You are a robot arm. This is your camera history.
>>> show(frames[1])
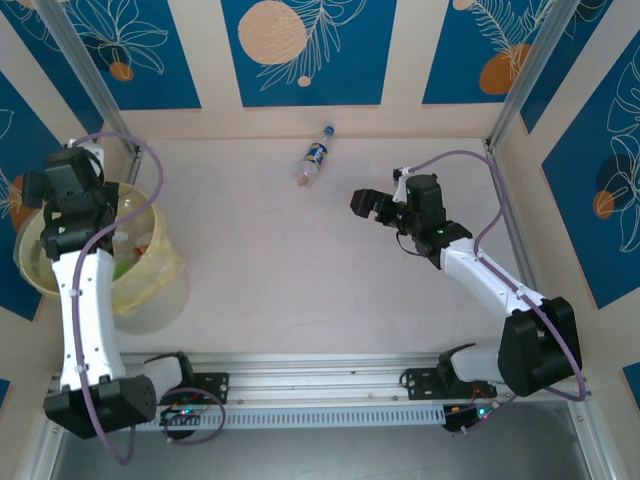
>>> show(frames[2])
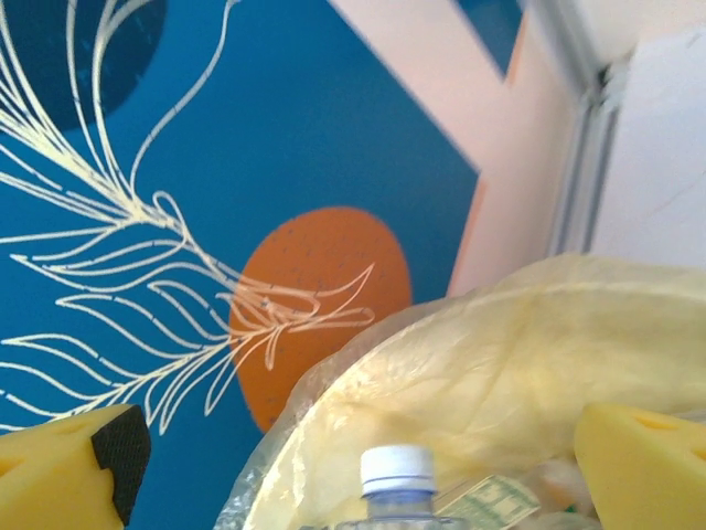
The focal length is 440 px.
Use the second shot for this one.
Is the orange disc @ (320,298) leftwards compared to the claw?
Yes.
